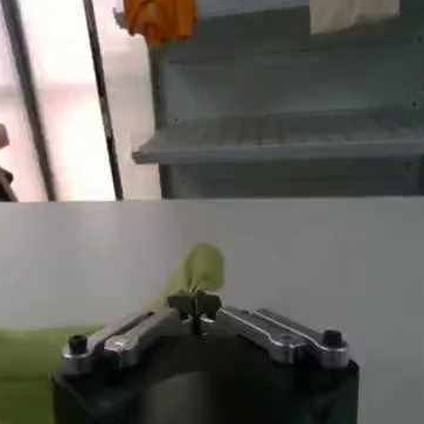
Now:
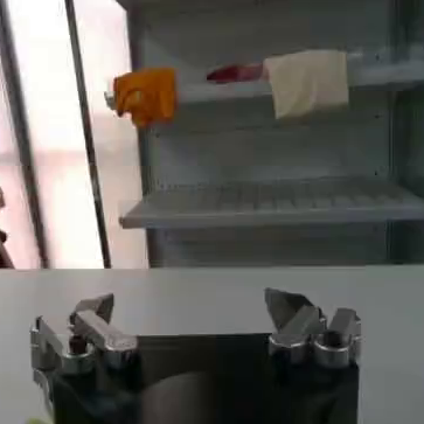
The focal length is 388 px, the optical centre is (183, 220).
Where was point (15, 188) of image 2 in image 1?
[19, 124]
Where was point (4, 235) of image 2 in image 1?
[9, 175]
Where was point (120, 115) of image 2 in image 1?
[132, 34]
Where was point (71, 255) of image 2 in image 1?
[81, 192]
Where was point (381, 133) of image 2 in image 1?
[423, 58]
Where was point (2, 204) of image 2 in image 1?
[6, 142]
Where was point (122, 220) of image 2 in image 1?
[135, 154]
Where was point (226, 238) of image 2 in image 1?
[244, 177]
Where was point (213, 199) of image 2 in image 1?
[232, 132]
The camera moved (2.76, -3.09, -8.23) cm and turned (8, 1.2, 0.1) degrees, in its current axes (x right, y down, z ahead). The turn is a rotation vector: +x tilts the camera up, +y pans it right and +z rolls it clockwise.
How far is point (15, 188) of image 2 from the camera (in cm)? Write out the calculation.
Match in image 1: (19, 124)
Lens distortion: small
Corrected for the turn = (19, 124) rotated by (-8, -1.2, -0.1) degrees = (13, 180)
Shift in y = 180 - 188 = -8 px, too small to triangulate
Estimated depth: about 200.0 cm
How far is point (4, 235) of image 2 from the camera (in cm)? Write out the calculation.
Match in image 1: (9, 175)
Lens distortion: small
Corrected for the turn = (9, 175) rotated by (-8, -1.2, -0.1) degrees = (0, 230)
Shift in y = 230 - 235 = -5 px, too small to triangulate
Estimated depth: about 194.6 cm
